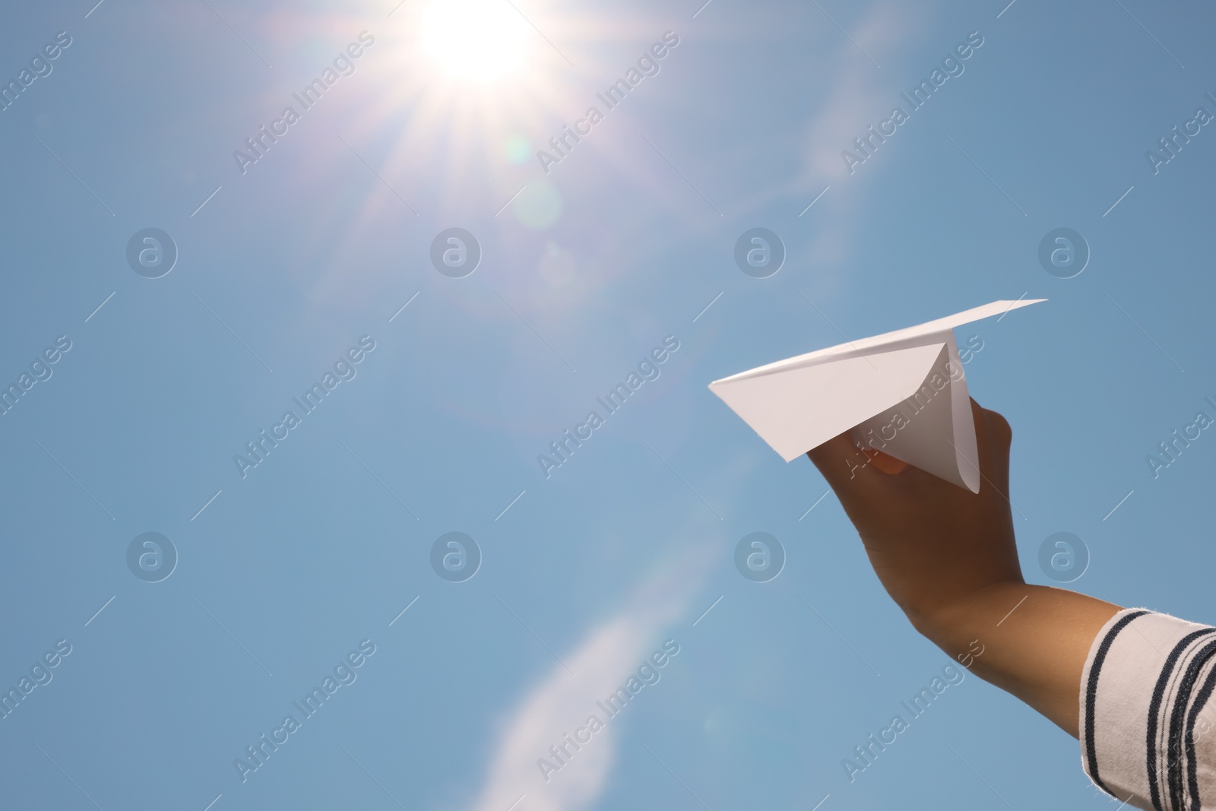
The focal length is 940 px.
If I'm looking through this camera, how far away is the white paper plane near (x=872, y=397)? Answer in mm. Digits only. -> 573
